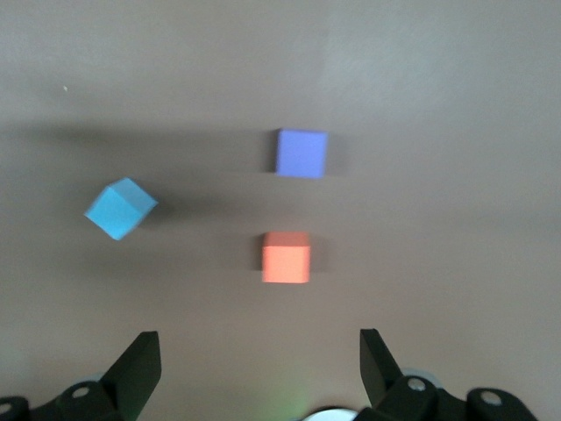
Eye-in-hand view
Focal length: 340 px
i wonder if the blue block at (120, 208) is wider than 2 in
Yes
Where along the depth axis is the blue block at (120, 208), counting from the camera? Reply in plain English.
19.0 in.
